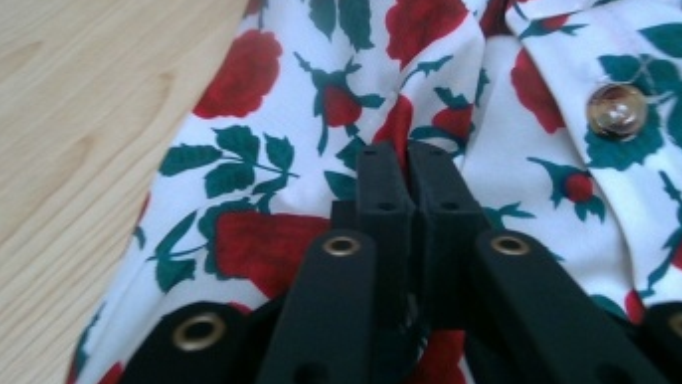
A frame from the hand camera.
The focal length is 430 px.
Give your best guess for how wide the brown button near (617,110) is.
~1.4 cm

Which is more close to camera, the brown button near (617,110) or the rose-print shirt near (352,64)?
The brown button

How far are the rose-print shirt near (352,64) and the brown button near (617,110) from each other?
~7.3 cm

